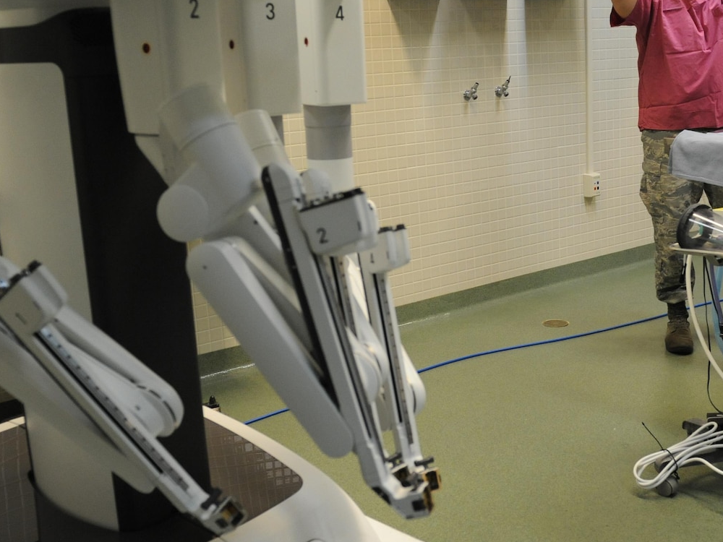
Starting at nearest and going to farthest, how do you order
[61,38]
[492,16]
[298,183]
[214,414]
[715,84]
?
[298,183] < [61,38] < [214,414] < [715,84] < [492,16]

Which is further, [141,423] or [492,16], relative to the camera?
[492,16]

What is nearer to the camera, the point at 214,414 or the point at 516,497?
the point at 214,414

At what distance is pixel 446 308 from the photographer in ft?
15.7

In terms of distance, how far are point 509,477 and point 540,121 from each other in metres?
2.49

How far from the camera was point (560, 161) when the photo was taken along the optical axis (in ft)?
16.8

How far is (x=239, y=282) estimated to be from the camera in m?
1.47

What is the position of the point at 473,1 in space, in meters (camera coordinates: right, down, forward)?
(0.53, -1.27, 4.65)

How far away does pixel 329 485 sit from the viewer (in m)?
2.01

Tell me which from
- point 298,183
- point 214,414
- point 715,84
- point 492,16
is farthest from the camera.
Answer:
point 492,16

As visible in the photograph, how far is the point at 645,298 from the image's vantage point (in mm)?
4807

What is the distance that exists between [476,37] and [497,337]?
144 centimetres

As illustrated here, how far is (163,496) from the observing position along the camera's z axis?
195 centimetres

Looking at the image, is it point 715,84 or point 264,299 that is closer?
point 264,299

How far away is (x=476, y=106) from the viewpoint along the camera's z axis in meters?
4.73

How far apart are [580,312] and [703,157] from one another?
4.37 feet

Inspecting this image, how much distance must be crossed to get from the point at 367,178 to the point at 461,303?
855 millimetres

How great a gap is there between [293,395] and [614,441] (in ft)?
6.39

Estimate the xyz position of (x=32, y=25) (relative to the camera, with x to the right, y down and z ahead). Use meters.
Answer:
(-0.55, -0.42, 1.77)

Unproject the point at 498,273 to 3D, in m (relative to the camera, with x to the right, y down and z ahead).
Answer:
(0.69, 0.01, 4.96)

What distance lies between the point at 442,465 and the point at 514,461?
0.22 m

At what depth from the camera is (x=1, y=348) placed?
1540 millimetres

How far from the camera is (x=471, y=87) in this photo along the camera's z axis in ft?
15.4
